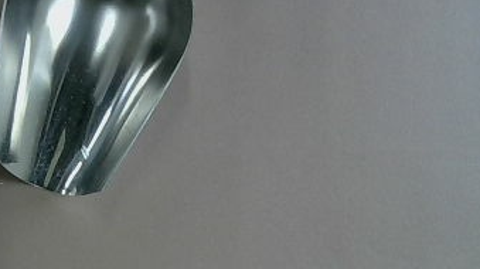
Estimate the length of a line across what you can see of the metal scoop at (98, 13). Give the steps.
Actual span ~ 9.6 cm
Edges: (4, 0), (192, 26)
Span in pixels = sqrt((192 - 4)**2 + (26 - 0)**2) = 190 px
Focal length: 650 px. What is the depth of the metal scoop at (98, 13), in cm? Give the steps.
Depth = focal length * actual span / span in pixels = 650 * 9.6 / 190 = 32.8 cm
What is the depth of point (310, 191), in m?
0.383
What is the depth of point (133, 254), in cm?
37.3
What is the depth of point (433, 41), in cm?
39.1
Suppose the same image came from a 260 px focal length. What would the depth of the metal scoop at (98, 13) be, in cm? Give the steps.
Depth = focal length * actual span / span in pixels = 260 * 9.6 / 190 = 13.1 cm
